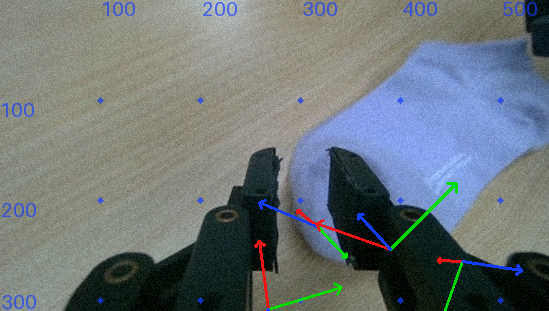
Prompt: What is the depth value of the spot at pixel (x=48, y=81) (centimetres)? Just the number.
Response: 15.8

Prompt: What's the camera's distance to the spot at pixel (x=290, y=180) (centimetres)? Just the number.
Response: 13.5

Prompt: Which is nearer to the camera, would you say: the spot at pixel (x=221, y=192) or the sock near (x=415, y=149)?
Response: spot at pixel (x=221, y=192)

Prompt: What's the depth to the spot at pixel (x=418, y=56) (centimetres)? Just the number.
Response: 18.8

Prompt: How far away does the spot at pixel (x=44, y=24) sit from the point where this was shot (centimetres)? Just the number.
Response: 17.5

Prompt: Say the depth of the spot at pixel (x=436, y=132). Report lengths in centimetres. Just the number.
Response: 17.0

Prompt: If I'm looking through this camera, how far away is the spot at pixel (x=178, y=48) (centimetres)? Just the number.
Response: 18.0

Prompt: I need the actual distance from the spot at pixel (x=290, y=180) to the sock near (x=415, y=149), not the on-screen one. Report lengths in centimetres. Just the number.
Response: 8.1

